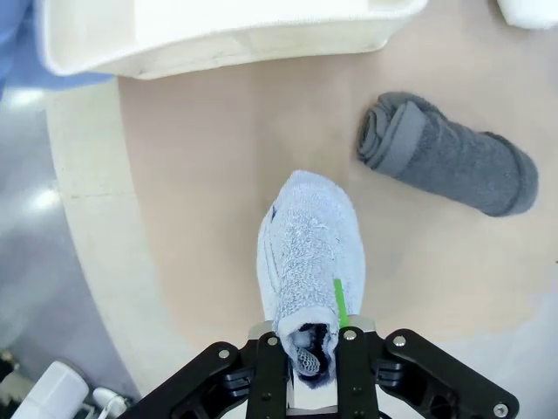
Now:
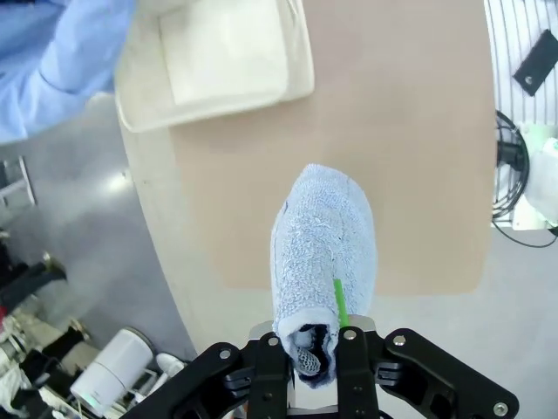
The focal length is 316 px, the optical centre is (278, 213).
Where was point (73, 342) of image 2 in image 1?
[5, 374]
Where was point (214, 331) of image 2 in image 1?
[156, 365]
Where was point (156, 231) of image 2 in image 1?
[86, 253]
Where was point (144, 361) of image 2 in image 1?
[80, 397]
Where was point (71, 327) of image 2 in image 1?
[0, 356]
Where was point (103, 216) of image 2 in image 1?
[27, 234]
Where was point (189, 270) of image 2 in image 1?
[125, 298]
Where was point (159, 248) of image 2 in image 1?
[89, 273]
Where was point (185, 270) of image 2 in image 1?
[120, 298]
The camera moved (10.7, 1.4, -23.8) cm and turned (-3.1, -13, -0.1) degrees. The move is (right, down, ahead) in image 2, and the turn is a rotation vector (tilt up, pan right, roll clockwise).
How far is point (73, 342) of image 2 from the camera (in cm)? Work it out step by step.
Same point in image 1: (5, 374)
Lens distortion: too large to triangulate
Depth by eye ~ 295.6 cm
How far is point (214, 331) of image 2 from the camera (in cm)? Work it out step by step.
Same point in image 1: (156, 365)
Lens distortion: too large to triangulate
Depth by eye ~ 219.0 cm
